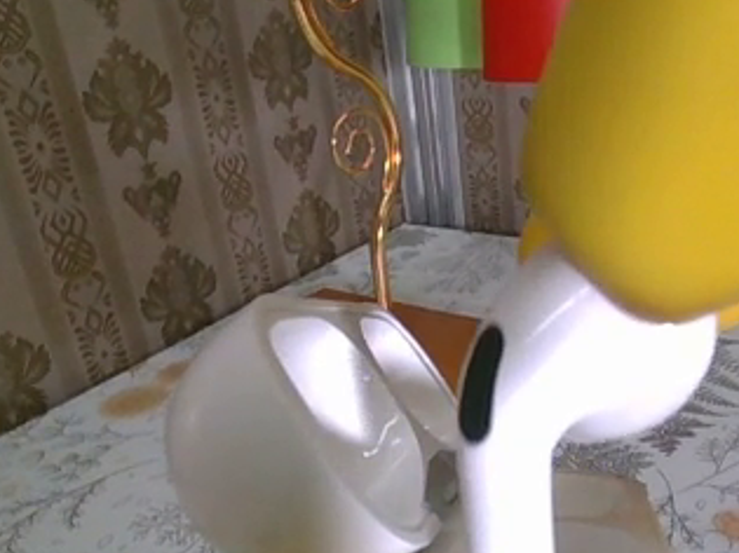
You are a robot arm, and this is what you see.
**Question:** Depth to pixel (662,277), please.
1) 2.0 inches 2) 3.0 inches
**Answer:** 1) 2.0 inches

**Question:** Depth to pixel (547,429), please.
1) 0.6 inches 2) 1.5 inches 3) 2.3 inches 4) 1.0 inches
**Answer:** 3) 2.3 inches

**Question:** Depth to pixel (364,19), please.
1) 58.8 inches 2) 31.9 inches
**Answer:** 2) 31.9 inches

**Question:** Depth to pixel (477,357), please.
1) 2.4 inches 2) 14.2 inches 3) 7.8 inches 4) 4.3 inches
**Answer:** 1) 2.4 inches

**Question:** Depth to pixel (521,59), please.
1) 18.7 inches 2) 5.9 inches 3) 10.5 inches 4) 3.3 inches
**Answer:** 1) 18.7 inches

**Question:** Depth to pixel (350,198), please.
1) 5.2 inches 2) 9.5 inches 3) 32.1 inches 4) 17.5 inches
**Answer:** 3) 32.1 inches

